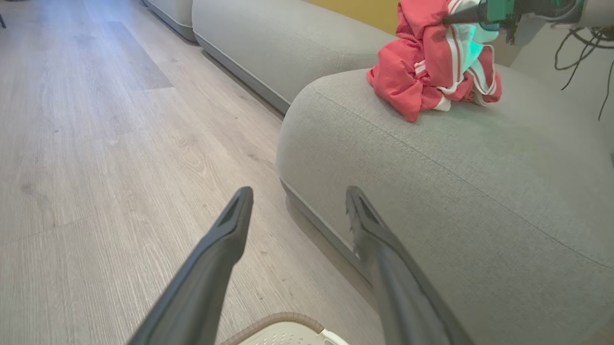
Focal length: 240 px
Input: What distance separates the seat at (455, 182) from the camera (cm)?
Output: Approximately 30.1 cm.
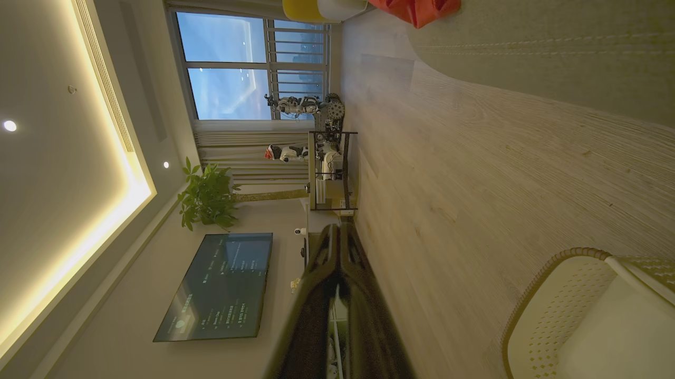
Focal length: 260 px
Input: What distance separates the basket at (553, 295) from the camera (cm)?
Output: Approximately 40.2 cm.
